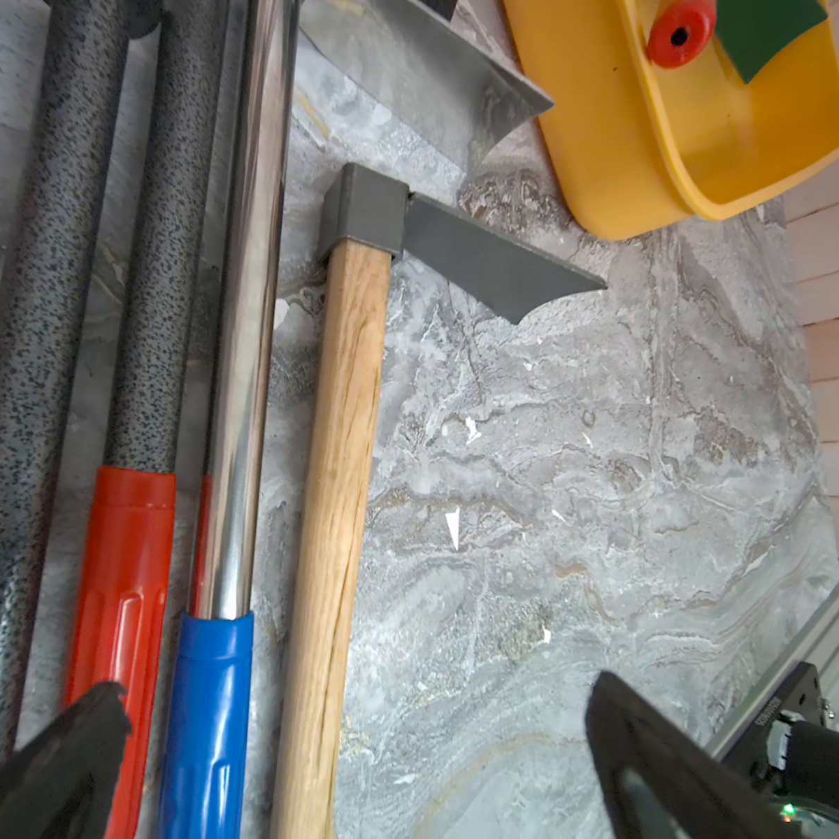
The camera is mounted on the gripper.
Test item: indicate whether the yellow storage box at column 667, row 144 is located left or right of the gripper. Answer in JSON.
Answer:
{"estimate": "right"}
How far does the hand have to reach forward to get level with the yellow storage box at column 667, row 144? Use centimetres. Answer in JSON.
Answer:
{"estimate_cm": 20.1}
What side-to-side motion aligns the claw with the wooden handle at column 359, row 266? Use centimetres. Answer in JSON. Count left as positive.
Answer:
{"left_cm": -0.2}
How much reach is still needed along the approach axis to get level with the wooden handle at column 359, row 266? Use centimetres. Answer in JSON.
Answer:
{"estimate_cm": 13.6}
